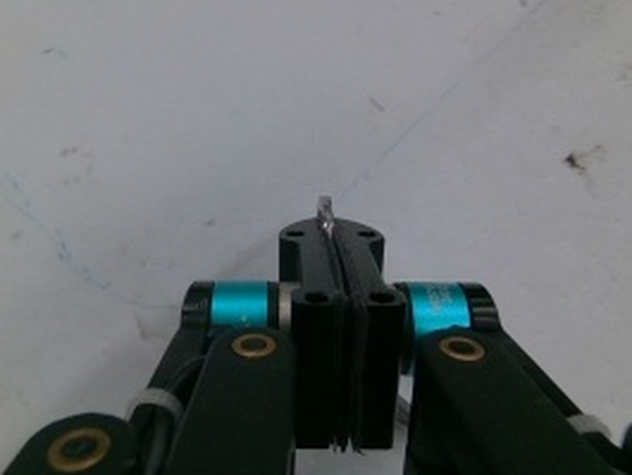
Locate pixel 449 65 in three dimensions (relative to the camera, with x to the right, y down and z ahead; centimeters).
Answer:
(4.0, -5.2, 15.9)

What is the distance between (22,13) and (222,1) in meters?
0.062

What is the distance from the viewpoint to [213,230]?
13.3 cm

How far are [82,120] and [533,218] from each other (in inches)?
5.00

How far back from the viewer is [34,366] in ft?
0.382

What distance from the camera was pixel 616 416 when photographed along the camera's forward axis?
0.418 ft

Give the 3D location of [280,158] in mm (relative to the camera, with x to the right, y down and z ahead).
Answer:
(-10, -22, 143)

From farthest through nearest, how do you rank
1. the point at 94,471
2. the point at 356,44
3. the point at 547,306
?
the point at 356,44 > the point at 547,306 > the point at 94,471

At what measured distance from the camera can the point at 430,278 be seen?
0.135 metres

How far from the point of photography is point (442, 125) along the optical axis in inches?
5.97

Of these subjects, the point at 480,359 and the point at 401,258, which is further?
the point at 401,258

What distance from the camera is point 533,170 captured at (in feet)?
0.489

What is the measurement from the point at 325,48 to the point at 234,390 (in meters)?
0.123

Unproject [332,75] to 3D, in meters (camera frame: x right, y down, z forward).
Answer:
(0.005, -0.048, 0.154)

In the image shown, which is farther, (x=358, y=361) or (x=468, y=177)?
(x=468, y=177)

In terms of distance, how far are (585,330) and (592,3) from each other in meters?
0.109

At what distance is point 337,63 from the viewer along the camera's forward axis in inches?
6.13

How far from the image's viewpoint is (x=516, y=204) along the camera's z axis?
5.71 inches

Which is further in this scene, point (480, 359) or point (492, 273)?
point (492, 273)

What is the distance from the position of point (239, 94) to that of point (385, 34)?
50 mm

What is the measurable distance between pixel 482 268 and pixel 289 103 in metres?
0.070

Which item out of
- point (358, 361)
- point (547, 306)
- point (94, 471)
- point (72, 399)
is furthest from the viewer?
point (547, 306)

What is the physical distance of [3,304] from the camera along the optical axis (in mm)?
121
